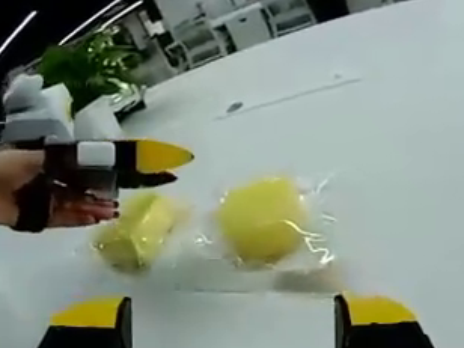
1. Looking at this photo, what's the depth of the yellow square silicone block seen at x=131, y=240 (cm)? Digits only.
32.3
2. Tell me the distance between the yellow round silicone block seen at x=262, y=217 and the plant seen at x=91, y=67. [cm] Digits only.
71.4
3. how wide the yellow round silicone block seen at x=262, y=217 is (cm)? Digits only.
7.2
4. Work out how far the plant seen at x=91, y=67 is from the camera's viewpoint. [cm] Digits only.
76.9
